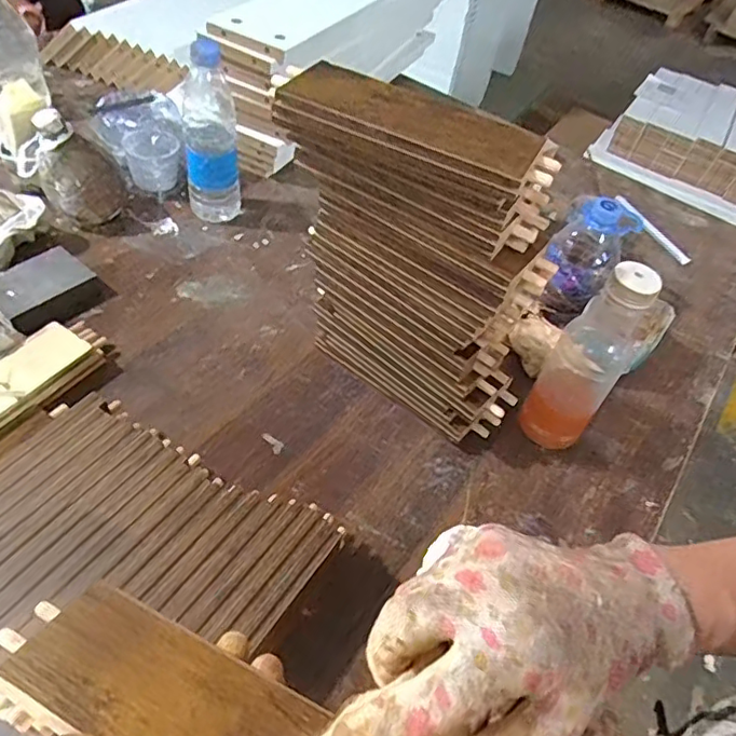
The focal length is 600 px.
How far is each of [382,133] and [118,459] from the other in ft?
1.032

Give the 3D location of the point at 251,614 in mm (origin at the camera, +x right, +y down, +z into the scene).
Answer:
(-79, 168, 412)

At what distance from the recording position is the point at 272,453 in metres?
0.567

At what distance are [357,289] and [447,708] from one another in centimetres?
38.8

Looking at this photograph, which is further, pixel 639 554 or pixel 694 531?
pixel 694 531

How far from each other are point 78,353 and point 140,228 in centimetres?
23.1

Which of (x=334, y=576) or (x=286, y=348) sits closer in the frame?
(x=334, y=576)

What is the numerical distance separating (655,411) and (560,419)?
160 mm

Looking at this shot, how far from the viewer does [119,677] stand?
28.9cm

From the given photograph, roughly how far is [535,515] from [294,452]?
23.2cm

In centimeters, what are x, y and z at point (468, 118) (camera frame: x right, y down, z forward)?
(6.8, -16.9, 41.0)

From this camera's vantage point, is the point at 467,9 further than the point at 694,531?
Yes

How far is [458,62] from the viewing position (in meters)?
2.016

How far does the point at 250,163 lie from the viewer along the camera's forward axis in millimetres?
834

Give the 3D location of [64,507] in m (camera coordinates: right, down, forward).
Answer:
(-0.224, 0.103, 0.446)

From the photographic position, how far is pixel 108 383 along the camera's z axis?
0.592 metres

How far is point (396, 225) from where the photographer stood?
0.461 m

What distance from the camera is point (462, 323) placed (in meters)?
0.489

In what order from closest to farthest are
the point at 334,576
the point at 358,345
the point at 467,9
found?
the point at 334,576 → the point at 358,345 → the point at 467,9

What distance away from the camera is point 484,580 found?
250 mm

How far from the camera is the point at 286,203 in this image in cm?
81.2

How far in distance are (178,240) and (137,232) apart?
5.1 cm

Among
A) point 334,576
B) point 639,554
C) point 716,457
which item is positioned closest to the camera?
point 639,554
